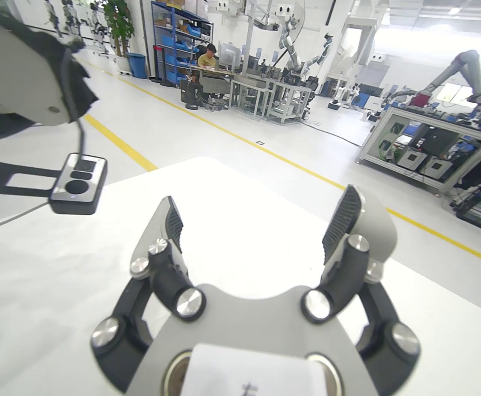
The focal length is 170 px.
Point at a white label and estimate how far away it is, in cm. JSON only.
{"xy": [218, 370], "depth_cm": 4.4}
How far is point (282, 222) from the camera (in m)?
0.463
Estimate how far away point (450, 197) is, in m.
2.290
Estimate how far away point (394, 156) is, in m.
2.644
